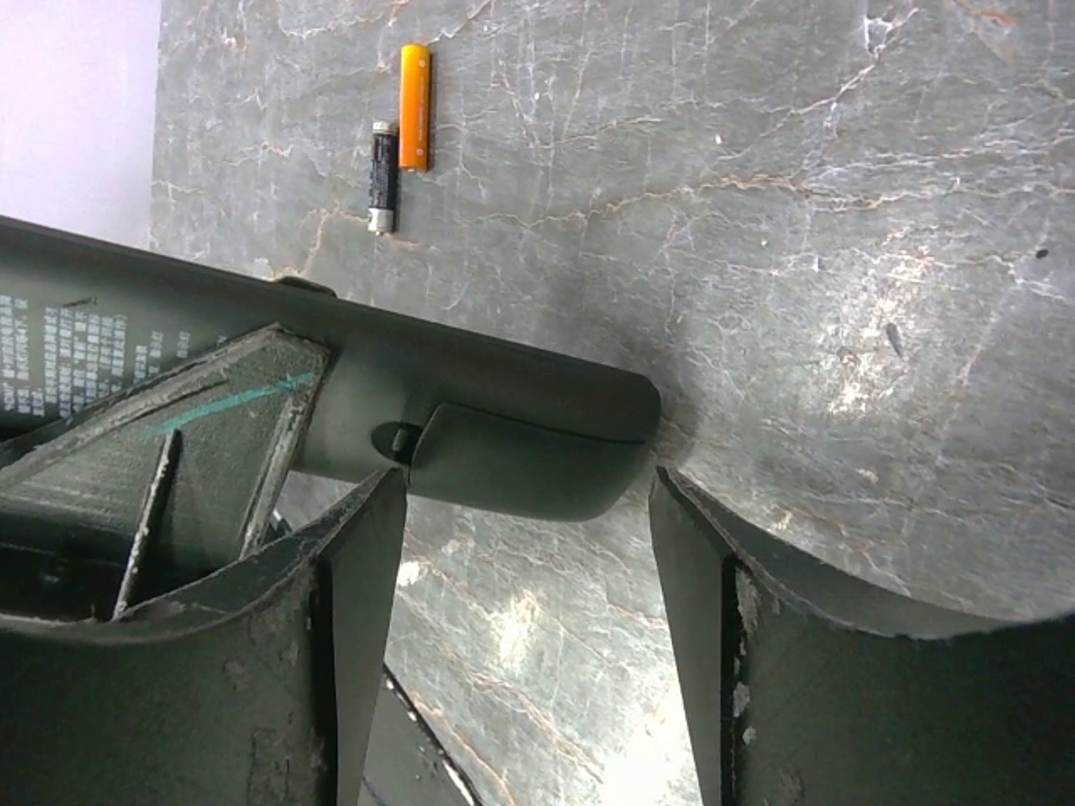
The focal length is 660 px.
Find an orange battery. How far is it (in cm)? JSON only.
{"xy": [415, 57], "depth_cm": 23.4}
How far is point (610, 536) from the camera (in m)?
0.198
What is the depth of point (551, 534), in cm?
21.6
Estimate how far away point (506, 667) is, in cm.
23.9
